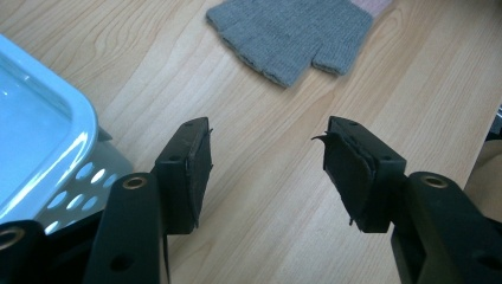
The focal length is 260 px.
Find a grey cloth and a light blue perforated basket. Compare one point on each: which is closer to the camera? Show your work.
Grey cloth: at (287, 34), depth ≈ 20.3 cm
Light blue perforated basket: at (62, 163), depth ≈ 8.2 cm
Depths: 8.2 < 20.3
Closer to the camera: light blue perforated basket
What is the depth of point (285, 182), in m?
0.175
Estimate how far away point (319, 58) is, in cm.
20.2
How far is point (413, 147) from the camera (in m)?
0.197
